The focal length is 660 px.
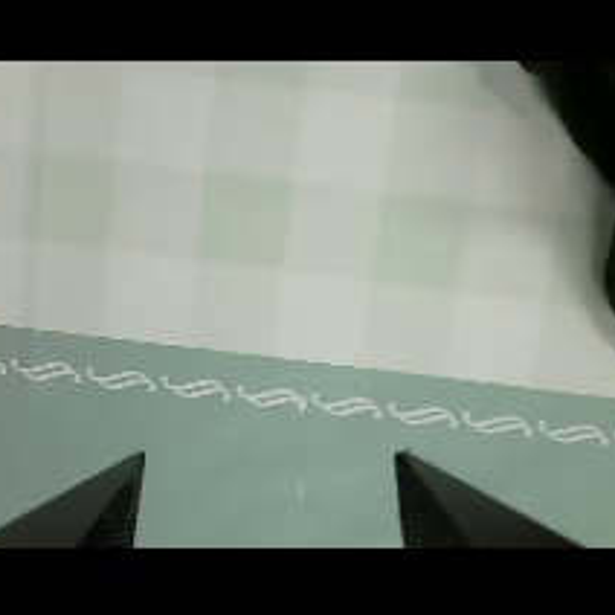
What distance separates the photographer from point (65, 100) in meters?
0.30

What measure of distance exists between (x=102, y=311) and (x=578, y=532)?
256 millimetres

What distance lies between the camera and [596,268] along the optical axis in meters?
0.32

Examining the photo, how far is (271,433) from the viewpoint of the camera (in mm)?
318

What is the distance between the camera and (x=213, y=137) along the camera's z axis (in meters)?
0.30

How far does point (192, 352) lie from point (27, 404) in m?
0.08

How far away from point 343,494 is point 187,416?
86 mm

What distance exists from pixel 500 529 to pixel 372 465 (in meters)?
0.19

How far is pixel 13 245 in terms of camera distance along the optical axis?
301 mm

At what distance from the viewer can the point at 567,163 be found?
1.023 ft

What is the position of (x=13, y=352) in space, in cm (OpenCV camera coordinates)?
(-14.0, 2.1, 30.7)

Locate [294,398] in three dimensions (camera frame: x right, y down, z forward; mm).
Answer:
(-6, 44, 318)

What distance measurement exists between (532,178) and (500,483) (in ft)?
0.48

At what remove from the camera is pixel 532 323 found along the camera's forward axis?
0.32m

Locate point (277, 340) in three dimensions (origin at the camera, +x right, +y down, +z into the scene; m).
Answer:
(-0.014, 0.016, 0.314)

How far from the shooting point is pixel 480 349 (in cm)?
32.1

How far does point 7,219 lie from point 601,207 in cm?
27.2

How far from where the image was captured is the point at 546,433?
1.073ft
